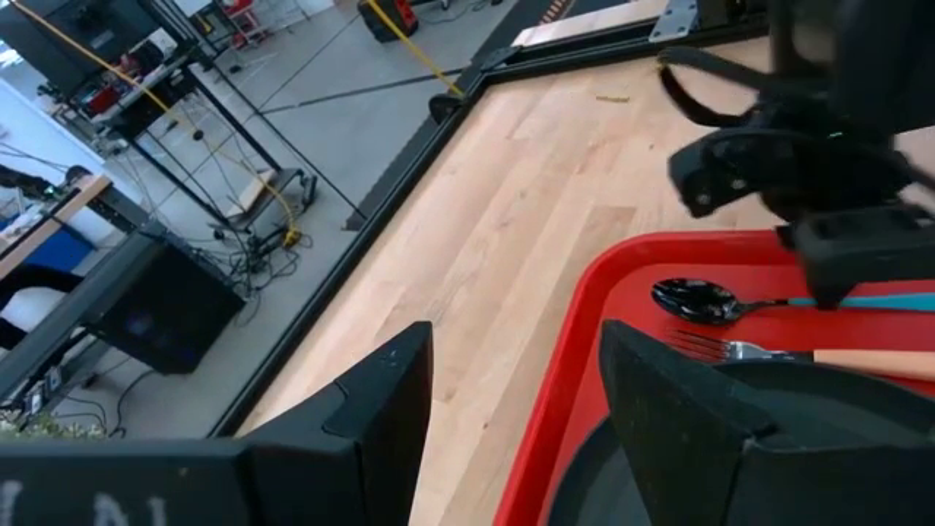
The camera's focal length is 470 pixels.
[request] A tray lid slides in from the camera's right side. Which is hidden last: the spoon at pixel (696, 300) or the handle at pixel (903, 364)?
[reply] the spoon
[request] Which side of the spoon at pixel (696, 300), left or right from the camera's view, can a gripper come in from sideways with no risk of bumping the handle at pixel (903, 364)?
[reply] left
